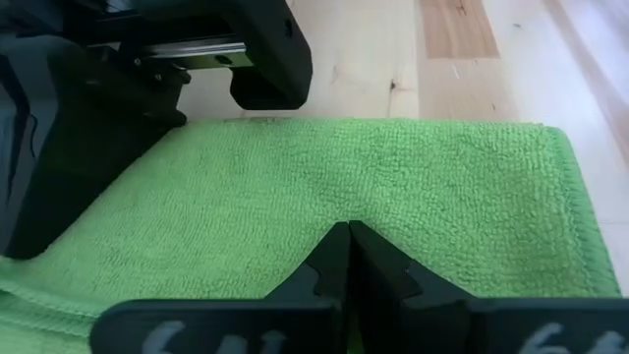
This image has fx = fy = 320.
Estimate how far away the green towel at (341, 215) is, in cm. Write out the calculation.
Actual size ≈ 19.3 cm
Endpoints: (48, 247), (584, 190)
Apparent size = √((584 - 48)² + (247 - 190)²) = 539 px
Distance from the camera = focal length · actual size / apparent size = 320 · 19.3 / 539 = 11.5 cm
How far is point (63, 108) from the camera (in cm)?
10.7
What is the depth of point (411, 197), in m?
0.113
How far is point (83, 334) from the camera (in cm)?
10.3
